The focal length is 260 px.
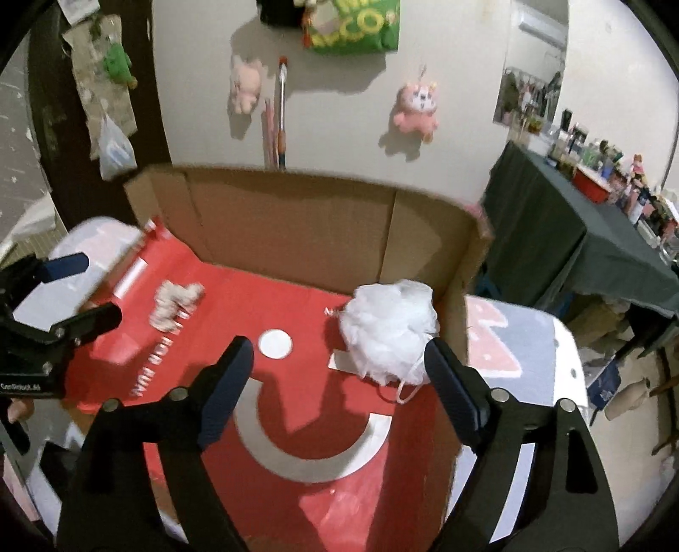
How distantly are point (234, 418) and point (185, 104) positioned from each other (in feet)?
5.060

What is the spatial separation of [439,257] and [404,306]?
0.186ft

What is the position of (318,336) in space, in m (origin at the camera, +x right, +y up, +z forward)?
(-0.018, -0.065, 0.252)

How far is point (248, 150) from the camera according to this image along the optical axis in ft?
3.968

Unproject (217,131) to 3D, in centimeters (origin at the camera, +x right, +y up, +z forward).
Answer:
(-63.6, 74.2, 115.4)

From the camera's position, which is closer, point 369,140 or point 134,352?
point 134,352

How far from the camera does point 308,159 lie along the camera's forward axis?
46.55 inches

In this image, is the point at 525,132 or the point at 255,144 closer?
the point at 525,132

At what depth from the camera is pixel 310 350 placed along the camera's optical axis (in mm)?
241

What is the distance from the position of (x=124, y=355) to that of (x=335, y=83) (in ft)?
3.725

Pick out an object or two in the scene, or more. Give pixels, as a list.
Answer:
- white mesh bath pouf (391, 331)

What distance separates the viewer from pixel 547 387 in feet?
0.662

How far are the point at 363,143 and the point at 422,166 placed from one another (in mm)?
281

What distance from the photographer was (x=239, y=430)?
0.180 metres

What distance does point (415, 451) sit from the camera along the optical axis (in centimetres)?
16.4

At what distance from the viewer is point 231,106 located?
1.040 m

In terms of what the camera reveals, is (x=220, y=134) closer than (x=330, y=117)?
No

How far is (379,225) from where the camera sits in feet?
0.702
